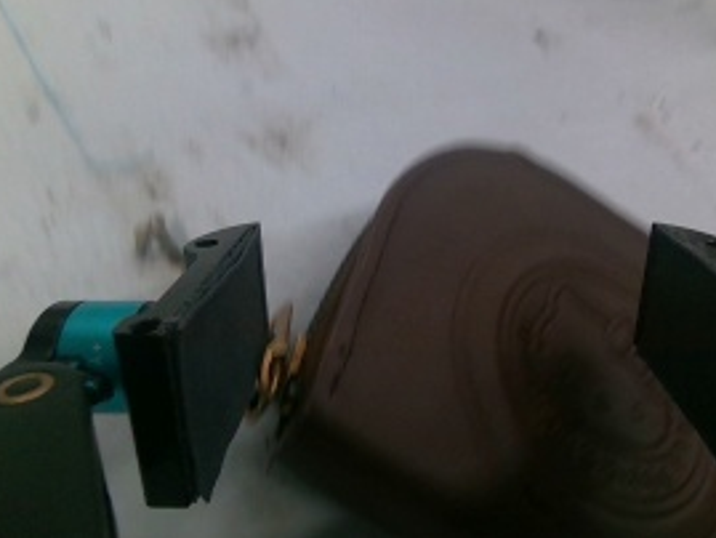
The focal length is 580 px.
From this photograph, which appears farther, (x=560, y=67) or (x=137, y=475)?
(x=560, y=67)

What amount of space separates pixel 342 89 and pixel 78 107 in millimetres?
70

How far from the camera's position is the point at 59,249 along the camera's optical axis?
122 millimetres

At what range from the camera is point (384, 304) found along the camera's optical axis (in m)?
0.095

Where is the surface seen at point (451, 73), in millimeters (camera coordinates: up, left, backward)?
(66, -32, -192)

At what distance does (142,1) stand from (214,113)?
45 millimetres

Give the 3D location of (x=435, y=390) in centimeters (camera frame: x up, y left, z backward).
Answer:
(-1.9, -1.2, -9.0)

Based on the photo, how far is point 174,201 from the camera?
0.136 metres

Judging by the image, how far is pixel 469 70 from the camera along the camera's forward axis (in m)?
0.196

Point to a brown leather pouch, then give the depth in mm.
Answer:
[504,363], 96 mm

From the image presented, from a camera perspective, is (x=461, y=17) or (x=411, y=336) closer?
(x=411, y=336)

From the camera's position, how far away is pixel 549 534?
0.086 m

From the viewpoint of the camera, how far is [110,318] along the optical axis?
78mm

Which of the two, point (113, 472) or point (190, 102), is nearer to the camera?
point (113, 472)

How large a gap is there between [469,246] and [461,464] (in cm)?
4.4

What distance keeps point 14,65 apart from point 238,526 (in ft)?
0.388

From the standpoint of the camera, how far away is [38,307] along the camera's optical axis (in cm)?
11.5

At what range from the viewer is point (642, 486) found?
0.303ft
